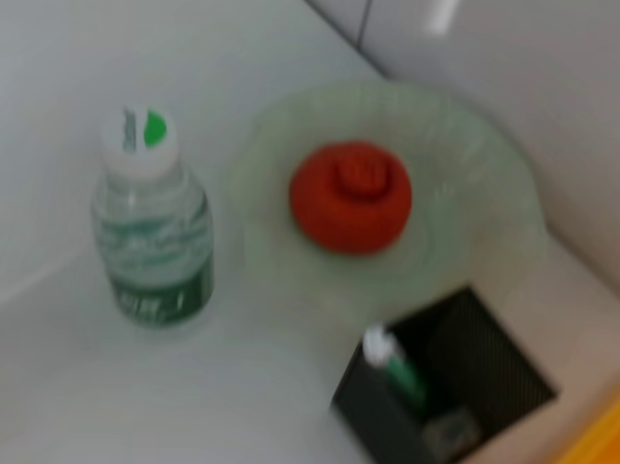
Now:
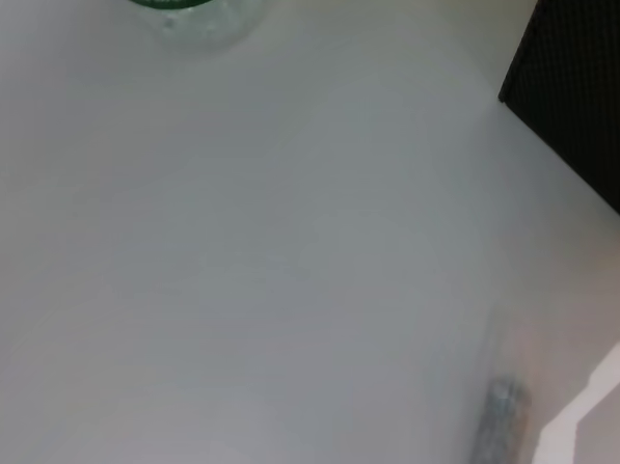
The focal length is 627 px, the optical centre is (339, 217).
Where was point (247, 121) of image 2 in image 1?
[179, 393]
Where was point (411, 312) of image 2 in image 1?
out of view
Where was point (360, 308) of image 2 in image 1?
out of view
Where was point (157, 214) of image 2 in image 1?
[107, 444]
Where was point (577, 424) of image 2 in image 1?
out of view
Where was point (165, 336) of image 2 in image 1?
out of view
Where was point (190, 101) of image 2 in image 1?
[147, 372]
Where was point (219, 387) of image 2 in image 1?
out of view
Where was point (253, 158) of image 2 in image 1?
[177, 418]
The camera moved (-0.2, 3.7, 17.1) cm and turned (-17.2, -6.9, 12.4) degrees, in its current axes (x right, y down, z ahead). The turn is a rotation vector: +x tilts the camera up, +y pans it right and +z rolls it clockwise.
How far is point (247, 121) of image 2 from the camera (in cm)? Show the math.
In image 1: (179, 393)
Lens distortion: small
Without the rotation = (179, 393) rotated by (17.2, 6.9, -12.4) degrees = (281, 220)
Disparity in y = 220 - 121 = 99 px
Pixels from centre = 220 - 217 = 3 px
Depth = (focal length * move down - pixels from centre * move ahead) / disparity = (627 * 3.7 - 3 * 17.1) / 99 = (2319.9 - 51.3) / 99 = 2268.6 / 99 = 22.9 cm
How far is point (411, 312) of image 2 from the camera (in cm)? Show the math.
In image 1: out of view, so can't triangulate
Depth ≈ 21.0 cm
